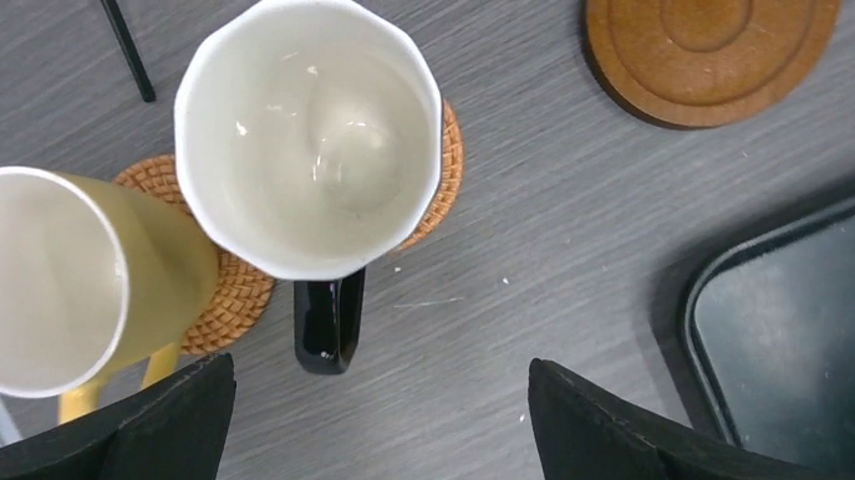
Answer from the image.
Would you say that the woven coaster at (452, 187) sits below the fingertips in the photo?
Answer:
No.
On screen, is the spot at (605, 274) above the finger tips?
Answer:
Yes.
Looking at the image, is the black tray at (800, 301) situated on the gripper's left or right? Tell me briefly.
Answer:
The black tray at (800, 301)? right.
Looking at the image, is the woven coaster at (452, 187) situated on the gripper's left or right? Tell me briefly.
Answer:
The woven coaster at (452, 187)? right.
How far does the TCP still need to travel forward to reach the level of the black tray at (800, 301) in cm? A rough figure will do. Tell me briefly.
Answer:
9 centimetres along the approach axis.
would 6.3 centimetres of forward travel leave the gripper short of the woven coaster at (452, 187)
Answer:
yes
